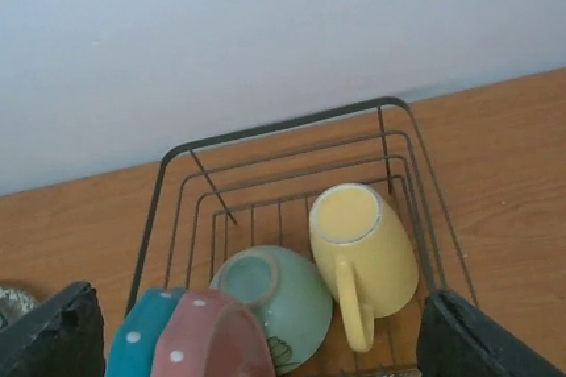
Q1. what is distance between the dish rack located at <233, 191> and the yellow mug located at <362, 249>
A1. 26.7 centimeters

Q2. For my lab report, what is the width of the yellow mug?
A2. 7.4 centimeters

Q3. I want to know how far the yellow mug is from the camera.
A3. 37.7 centimeters

